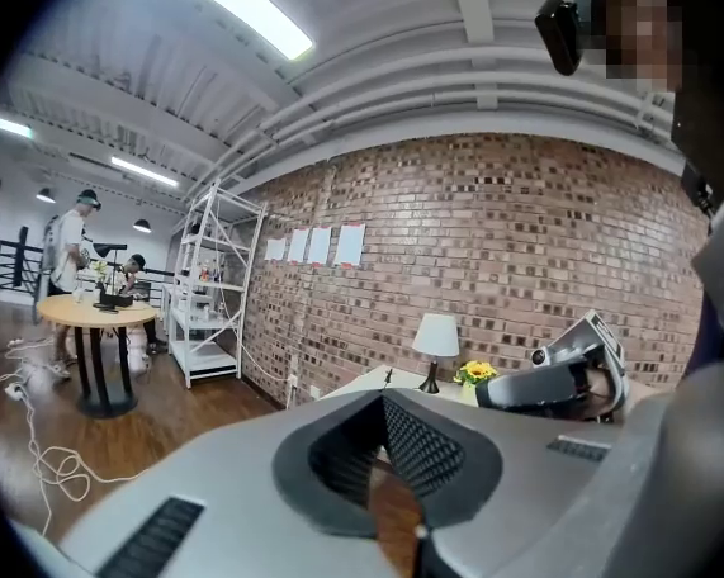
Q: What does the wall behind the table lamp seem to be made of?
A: It seems to be made of brick.
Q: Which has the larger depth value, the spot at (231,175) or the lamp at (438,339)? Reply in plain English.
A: The spot at (231,175) is the farther one.
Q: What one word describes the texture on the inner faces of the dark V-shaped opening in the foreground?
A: Textured
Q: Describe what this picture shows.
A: A wide-angle view of a room with a brick wall, a white shelving unit, a small lamp and yellow flowers on a table, and people near a round table, with part of a grey device in the foreground.
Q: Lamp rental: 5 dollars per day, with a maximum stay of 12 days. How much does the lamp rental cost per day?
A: 5 dollars
